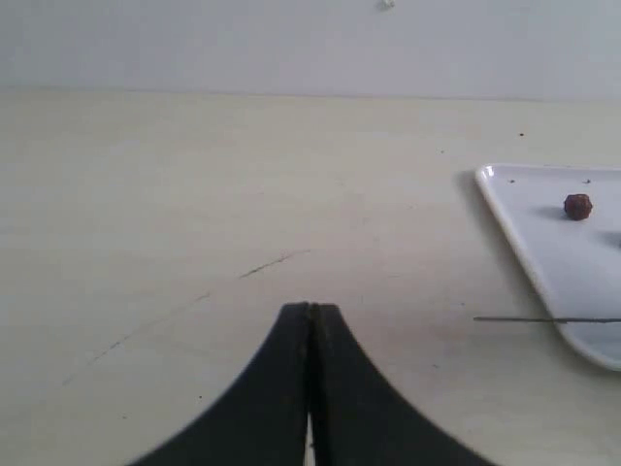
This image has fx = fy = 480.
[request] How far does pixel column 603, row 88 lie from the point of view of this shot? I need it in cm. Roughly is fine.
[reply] Approx. 70 cm
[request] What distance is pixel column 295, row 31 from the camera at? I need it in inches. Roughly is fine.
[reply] Approx. 24 in
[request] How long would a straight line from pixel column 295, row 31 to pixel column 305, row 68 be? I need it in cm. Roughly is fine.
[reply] Approx. 5 cm
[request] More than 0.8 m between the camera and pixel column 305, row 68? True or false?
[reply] False
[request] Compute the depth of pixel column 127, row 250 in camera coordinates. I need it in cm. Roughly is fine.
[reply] Approx. 39 cm
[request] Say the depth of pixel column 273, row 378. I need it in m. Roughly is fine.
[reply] Approx. 0.08 m
